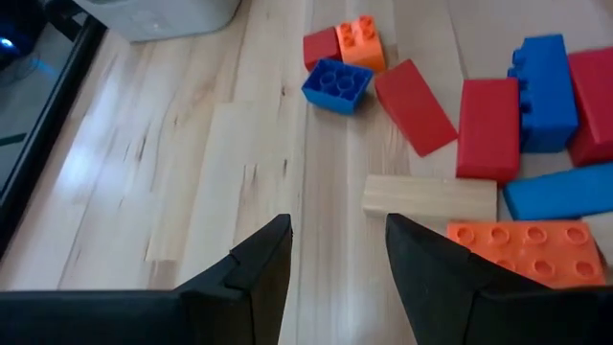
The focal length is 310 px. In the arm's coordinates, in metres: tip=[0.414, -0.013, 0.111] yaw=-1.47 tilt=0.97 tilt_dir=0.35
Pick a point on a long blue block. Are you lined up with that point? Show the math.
Long blue block: pixel (569, 195)
Where the gripper would land, going straight down: (381, 289)
Gap right in the image ≈ 0.106 m
Gap up in the image ≈ 0.036 m
Image right, in the arm's axes = (cos(yaw), sin(yaw)) = (cos(-1.47), sin(-1.47)) = (0.101, -0.995)
Image up, in the arm's axes = (-sin(yaw), cos(yaw)) = (0.995, 0.101)
Move = gap right × image right + gap up × image up = 0.106 × (0.101, -0.995) + 0.036 × (0.995, 0.101) = (0.047, -0.102) m
New position = tip + move = (0.414, -0.013) + (0.047, -0.102) = (0.461, -0.115) m
Distance to move = √(0.047² + (-0.102)²) = 0.112 m
Lined up (within 0.02 m)? 0.112 ≥ 0.02, so no
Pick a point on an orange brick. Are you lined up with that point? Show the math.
Orange brick: pixel (358, 36)
Where the gripper would land, going straight down: (381, 289)
Gap right in the image ≈ 0.012 m, after correcting for the viewing angle (in raw pixels, the point is left of the landing spot)
Gap up in the image ≈ 0.187 m
Image right, in the arm's axes = (cos(yaw), sin(yaw)) = (cos(-1.47), sin(-1.47)) = (0.101, -0.995)
Image up, in the arm's axes = (-sin(yaw), cos(yaw)) = (0.995, 0.101)
Move = gap right × image right + gap up × image up = 0.012 × (0.101, -0.995) + 0.187 × (0.995, 0.101) = (0.187, 0.007) m
New position = tip + move = (0.414, -0.013) + (0.187, 0.007) = (0.601, -0.006) m
Distance to move = √(0.187² + 0.007²) = 0.187 m
Lined up (within 0.02 m)? 0.187 ≥ 0.02, so no
